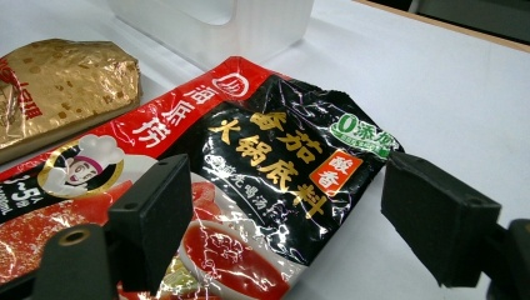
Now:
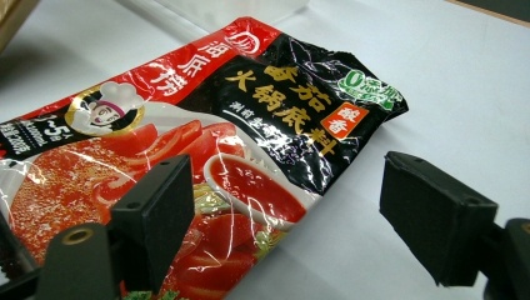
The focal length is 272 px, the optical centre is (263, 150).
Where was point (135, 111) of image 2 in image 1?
[114, 167]
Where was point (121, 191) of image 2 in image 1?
hidden
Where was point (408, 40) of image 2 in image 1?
[407, 72]
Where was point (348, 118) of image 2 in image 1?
[339, 169]
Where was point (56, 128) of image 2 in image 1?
[26, 191]
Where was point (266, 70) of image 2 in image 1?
[252, 118]
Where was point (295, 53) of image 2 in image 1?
[285, 95]
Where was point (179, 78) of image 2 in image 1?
[162, 127]
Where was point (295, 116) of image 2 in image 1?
[281, 171]
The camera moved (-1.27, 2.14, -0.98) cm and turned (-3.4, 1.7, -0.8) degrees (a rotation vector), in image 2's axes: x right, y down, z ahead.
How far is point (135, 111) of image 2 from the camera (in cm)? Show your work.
Same point in image 1: (114, 167)
Lens distortion: small
With the camera's turn undone = (114, 167) rotated by (3.4, -1.7, 0.8) degrees = (103, 149)
Disparity in y = 149 - 111 = 38 px
Pixels from centre = 149 - 150 = -1 px
Depth = (focal length × move down - pixels from centre × move ahead) / disparity = (272 × 2.14 - (-1) × (-0.98)) / 38 = (582.08 - 0.98) / 38 = 581.1 / 38 = 15.3 cm
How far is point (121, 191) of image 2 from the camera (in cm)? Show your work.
Same point in image 1: hidden, so can't triangulate
Depth by eye ≈ 11.9 cm
